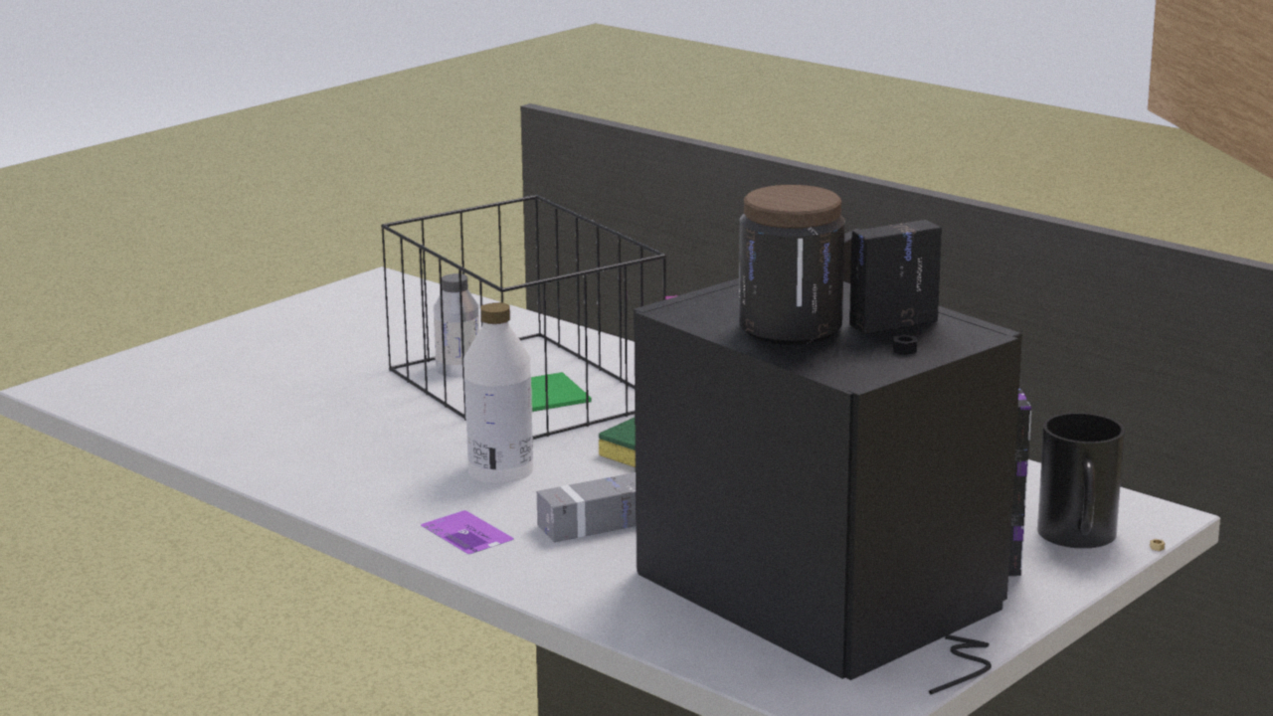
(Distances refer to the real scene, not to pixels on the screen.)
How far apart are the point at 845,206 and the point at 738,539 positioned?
0.884 m

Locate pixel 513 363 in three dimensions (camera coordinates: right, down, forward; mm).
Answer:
(-123, 5, 2197)

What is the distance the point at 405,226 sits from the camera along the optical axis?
5.960 metres

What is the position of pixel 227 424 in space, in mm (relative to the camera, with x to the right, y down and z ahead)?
(-446, 72, 2390)

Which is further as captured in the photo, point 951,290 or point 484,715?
point 484,715

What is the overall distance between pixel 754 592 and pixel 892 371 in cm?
24.6

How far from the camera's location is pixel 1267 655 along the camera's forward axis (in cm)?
247.8

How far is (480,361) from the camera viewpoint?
2.195 m

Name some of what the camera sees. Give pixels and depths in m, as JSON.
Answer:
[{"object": "mug", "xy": [1080, 479], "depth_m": 2.055}]

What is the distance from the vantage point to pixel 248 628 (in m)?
3.781

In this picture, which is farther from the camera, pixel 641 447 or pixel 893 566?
pixel 641 447

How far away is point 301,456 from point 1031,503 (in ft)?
2.479

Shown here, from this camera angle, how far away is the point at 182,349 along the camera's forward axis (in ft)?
8.561

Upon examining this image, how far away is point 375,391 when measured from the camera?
8.126ft

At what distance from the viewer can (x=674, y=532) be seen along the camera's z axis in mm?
1978

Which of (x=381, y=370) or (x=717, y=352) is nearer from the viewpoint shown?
(x=717, y=352)

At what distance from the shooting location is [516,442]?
2.225 metres

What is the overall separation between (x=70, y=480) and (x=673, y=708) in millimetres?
1714
